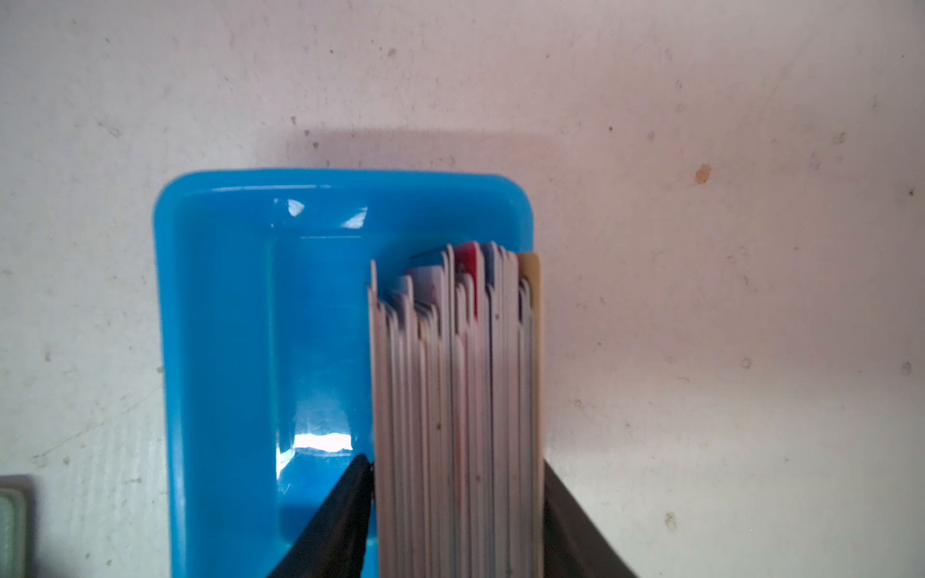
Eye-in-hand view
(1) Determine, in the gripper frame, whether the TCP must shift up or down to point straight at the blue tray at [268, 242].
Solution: For pointing at the blue tray at [268, 242], the required vertical shift in the gripper frame is up.
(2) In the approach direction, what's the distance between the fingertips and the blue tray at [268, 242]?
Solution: The blue tray at [268, 242] lies ahead of the gripper tips, along the gripper axis, by 5.0 cm.
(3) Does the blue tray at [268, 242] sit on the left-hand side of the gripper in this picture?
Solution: yep
